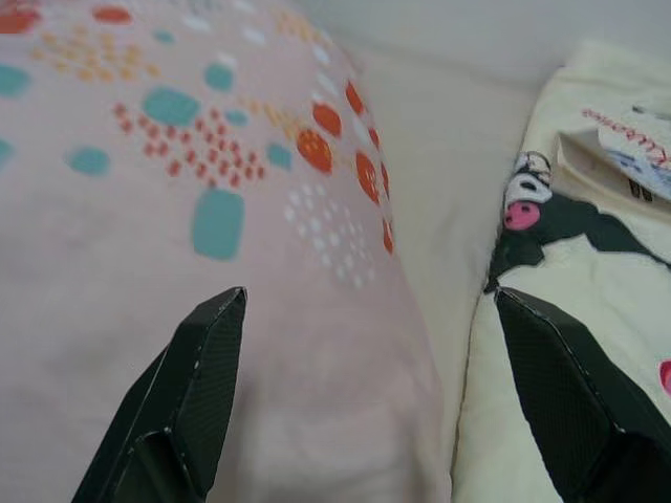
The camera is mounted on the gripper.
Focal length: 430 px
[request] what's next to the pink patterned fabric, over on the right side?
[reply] a cream fabric item with a cartoon print
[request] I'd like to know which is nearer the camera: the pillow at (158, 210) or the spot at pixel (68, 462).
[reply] spot at pixel (68, 462)
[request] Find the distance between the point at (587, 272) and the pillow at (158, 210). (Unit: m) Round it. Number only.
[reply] 0.37
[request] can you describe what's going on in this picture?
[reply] two dark gripper fingers reach in from the bottom, in front of some soft fabric items. on the left is a puffy pale pink one with teal, orange, yellow and white shapes, and on the right is a cream one with a black and white cartoon print and a tag or label. the background is a plain pale surface.
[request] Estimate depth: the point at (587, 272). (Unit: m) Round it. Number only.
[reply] 0.39
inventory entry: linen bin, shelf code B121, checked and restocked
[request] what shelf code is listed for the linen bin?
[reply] B121
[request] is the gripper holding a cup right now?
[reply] no, no cup there
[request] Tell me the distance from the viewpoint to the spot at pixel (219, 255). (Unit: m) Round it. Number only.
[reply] 0.18
